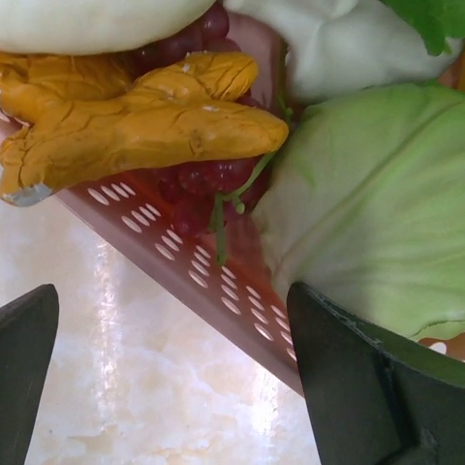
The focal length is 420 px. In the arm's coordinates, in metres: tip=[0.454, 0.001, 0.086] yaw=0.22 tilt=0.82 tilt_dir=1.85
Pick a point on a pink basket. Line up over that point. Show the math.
Pink basket: at (253, 320)
Where the gripper would land: (172, 293)
Offset right in the image ~ 0.029 m
Offset up in the image ~ -0.009 m
Image right, in the arm's axes = (cos(yaw), sin(yaw)) = (cos(0.22), sin(0.22)) = (0.976, 0.218)
Image up, in the arm's axes = (-sin(yaw), cos(yaw)) = (-0.218, 0.976)
Move = offset right * image right + offset up * image up = 0.029 * (0.976, 0.218) + (-0.009) * (-0.218, 0.976) = (0.030, -0.002) m
New position = tip + move = (0.454, 0.001) + (0.030, -0.002) = (0.484, -0.001) m
Distance to move = sqrt(0.030**2 + (-0.002)**2) = 0.030 m
Lined up before the move (within 0.02 m)? 0.030 >= 0.02, so no
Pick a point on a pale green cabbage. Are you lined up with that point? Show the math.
Pale green cabbage: at (410, 215)
Where the gripper would land: (172, 293)
Offset right in the image ~ 0.068 m
Offset up in the image ~ 0.028 m
Image right, in the arm's axes = (cos(yaw), sin(yaw)) = (cos(0.22), sin(0.22)) = (0.976, 0.218)
Image up, in the arm's axes = (-sin(yaw), cos(yaw)) = (-0.218, 0.976)
Move = offset right * image right + offset up * image up = 0.068 * (0.976, 0.218) + 0.028 * (-0.218, 0.976) = (0.060, 0.042) m
New position = tip + move = (0.454, 0.001) + (0.060, 0.042) = (0.514, 0.043) m
Distance to move = sqrt(0.060**2 + 0.042**2) = 0.073 m
Lined up (within 0.02 m)? 0.073 >= 0.02, so no
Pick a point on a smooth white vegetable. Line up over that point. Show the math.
Smooth white vegetable: at (18, 26)
Where the gripper would land: (172, 293)
Offset right in the image ~ -0.042 m
Offset up in the image ~ 0.081 m
Image right, in the arm's axes = (cos(yaw), sin(yaw)) = (cos(0.22), sin(0.22)) = (0.976, 0.218)
Image up, in the arm's axes = (-sin(yaw), cos(yaw)) = (-0.218, 0.976)
Move = offset right * image right + offset up * image up = -0.042 * (0.976, 0.218) + 0.081 * (-0.218, 0.976) = (-0.059, 0.070) m
New position = tip + move = (0.454, 0.001) + (-0.059, 0.070) = (0.395, 0.071) m
Distance to move = sqrt((-0.059)**2 + 0.070**2) = 0.092 m
Lined up before the move (within 0.02 m)? 0.092 >= 0.02, so no
